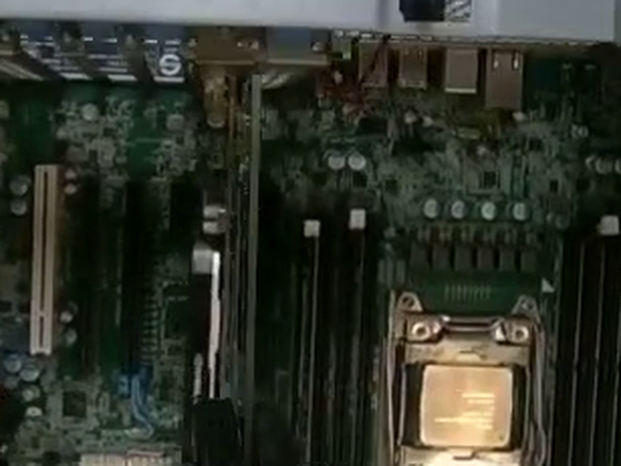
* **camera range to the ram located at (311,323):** 14.9 in
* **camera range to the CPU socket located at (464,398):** 15.4 in
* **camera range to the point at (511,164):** 15.3 in
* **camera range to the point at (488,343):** 15.4 in
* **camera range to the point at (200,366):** 12.0 in
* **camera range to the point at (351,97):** 14.6 in
